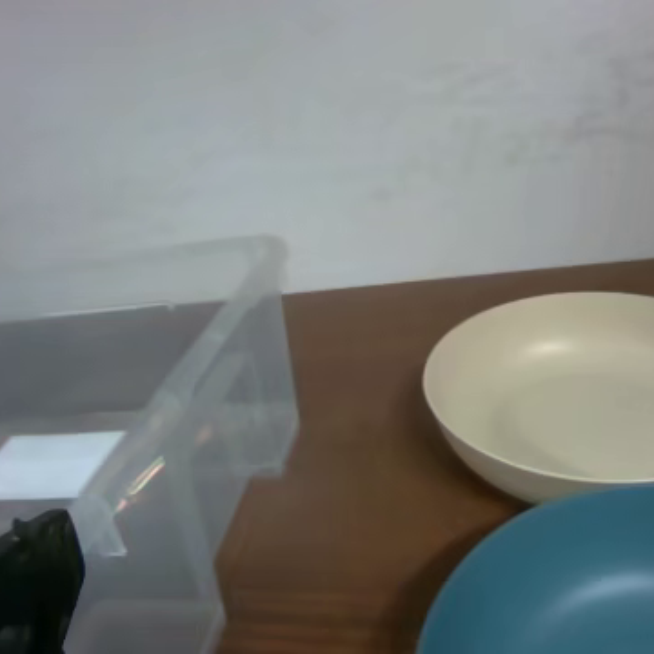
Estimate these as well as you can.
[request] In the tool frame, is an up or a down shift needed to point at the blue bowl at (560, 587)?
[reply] down
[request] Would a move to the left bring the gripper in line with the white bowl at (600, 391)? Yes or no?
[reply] No
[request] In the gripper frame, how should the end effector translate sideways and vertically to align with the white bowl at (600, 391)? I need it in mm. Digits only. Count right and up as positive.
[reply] (160, -138)
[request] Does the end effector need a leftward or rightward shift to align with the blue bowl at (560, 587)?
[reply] right
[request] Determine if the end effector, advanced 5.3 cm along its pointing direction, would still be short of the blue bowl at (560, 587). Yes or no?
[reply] Yes
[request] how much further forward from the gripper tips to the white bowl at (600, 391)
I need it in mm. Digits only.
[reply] 277
